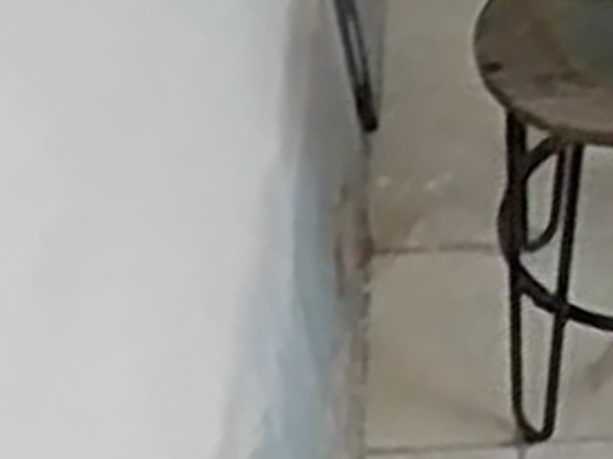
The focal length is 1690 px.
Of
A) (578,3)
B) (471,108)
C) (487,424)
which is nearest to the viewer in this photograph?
(578,3)

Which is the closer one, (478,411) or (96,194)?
(96,194)

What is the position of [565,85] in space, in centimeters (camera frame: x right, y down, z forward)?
(21.6, -12.0, 140.5)

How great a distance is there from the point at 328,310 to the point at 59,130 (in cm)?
57.4

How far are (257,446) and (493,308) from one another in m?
0.508

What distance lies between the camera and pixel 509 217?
171.1cm

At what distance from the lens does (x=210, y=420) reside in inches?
49.03

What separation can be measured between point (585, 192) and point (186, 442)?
2.602 feet

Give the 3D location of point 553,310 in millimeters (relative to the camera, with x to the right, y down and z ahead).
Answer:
(228, 76, 1555)

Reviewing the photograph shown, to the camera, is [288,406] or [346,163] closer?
[288,406]

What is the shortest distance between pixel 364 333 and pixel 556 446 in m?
0.239

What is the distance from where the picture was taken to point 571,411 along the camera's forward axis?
1.733 metres

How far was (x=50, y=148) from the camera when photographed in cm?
110.5

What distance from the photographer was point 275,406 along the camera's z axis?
56.64 inches

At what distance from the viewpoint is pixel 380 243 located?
1914 mm

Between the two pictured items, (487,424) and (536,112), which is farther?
(487,424)

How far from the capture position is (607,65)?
1449mm

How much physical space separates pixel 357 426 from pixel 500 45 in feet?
1.416

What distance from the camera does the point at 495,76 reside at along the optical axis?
57.34 inches

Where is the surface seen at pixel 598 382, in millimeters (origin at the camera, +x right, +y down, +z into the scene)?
(310, 163, 1790)

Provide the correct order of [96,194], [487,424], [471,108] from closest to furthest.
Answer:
[96,194], [487,424], [471,108]

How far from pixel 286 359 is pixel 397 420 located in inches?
11.32

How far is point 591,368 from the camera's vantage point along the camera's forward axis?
1.810 m
